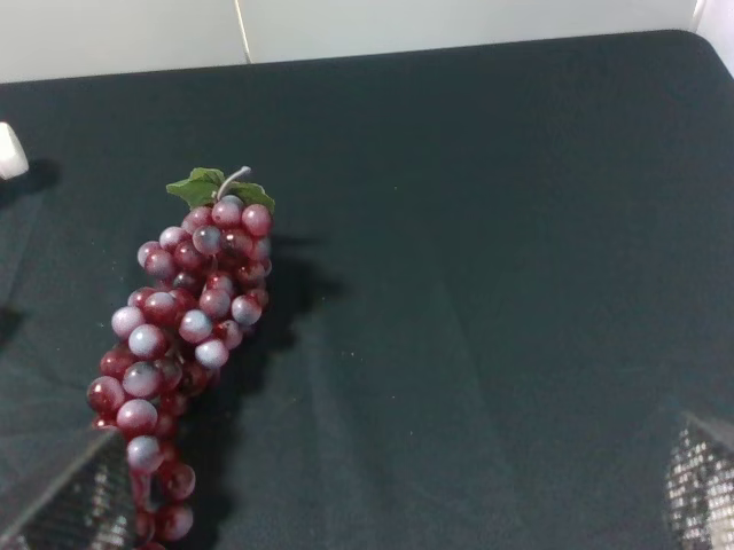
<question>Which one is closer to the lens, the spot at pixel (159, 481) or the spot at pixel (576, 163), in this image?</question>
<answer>spot at pixel (159, 481)</answer>
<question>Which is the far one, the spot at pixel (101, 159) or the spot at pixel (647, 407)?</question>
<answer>spot at pixel (101, 159)</answer>
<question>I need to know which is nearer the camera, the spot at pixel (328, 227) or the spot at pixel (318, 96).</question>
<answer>spot at pixel (328, 227)</answer>
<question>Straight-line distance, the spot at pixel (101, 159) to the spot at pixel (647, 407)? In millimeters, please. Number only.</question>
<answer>444</answer>
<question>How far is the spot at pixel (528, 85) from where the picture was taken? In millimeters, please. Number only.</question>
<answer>602</answer>
